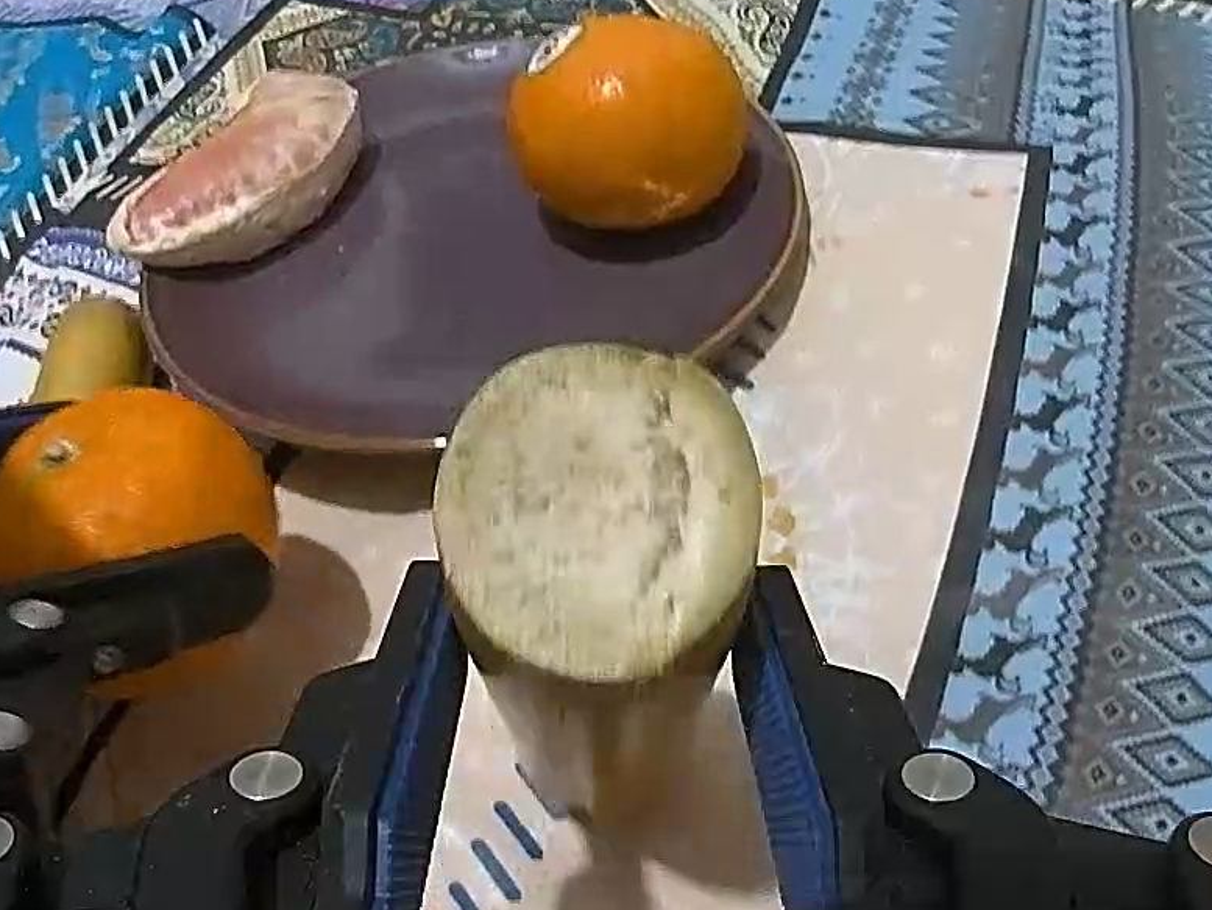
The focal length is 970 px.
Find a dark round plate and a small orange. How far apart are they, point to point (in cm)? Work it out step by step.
Dark round plate: at (353, 337), depth ≈ 26.1 cm
Small orange: at (630, 113), depth ≈ 24.4 cm
Offset in the image plane ≈ 9.5 cm
Depth offset = 26.1 - 24.4 = 1.7 cm
Distance = √(offset in the image plane² + depth offset²) = √(9.5² + 1.7²) = 9.7 cm
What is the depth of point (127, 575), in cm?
13.6
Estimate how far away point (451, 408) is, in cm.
23.1
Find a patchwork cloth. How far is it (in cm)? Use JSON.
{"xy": [1116, 464], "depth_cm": 20.1}
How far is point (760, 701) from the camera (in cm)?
10.0
